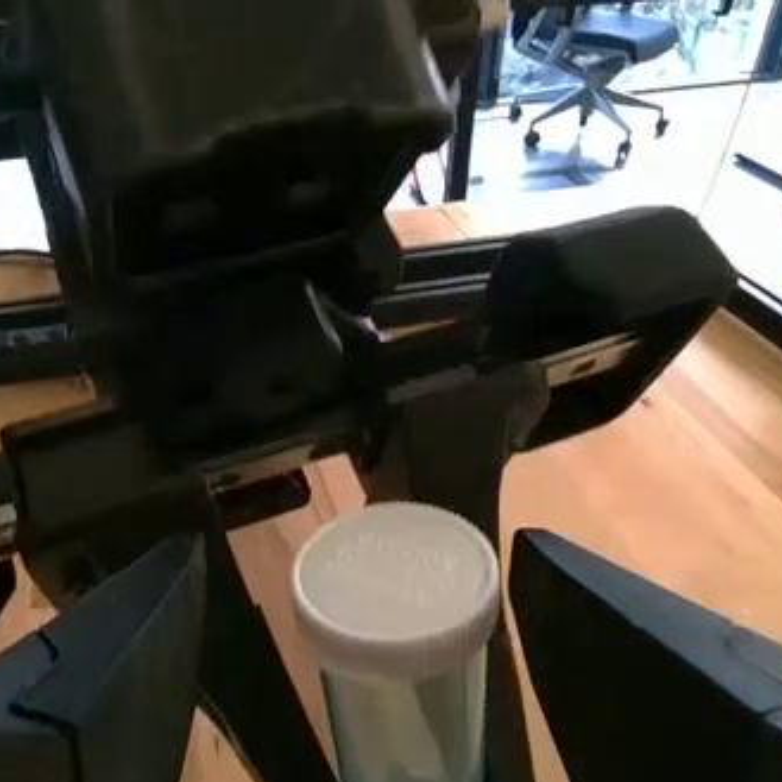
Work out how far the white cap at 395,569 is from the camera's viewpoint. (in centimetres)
Estimated at 10 cm.
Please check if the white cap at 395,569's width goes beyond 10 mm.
yes
